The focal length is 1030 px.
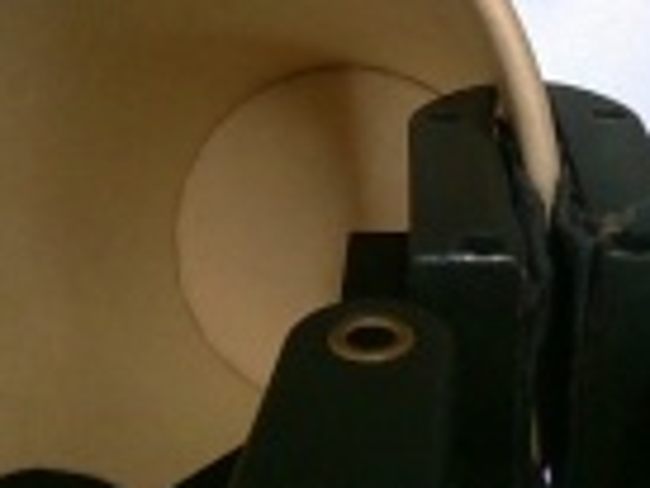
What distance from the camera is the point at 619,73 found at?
0.346 m

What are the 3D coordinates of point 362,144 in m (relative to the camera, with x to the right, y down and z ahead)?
(0.007, -0.019, 0.193)

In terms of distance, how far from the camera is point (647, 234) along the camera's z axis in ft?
0.261

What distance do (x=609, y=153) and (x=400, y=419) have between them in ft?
0.131

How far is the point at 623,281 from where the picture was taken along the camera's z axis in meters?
0.077

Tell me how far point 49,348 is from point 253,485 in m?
0.111

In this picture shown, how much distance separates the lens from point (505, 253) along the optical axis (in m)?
0.078

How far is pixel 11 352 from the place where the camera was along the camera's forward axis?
155 millimetres

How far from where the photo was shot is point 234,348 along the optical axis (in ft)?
0.653

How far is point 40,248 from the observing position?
0.168 metres

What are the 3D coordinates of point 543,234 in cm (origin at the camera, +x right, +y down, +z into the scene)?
(1.9, -0.1, 8.7)

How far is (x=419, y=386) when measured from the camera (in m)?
0.068

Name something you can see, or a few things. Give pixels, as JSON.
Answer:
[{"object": "paper cup", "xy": [54, 163]}]

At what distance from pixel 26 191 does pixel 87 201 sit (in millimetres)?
14
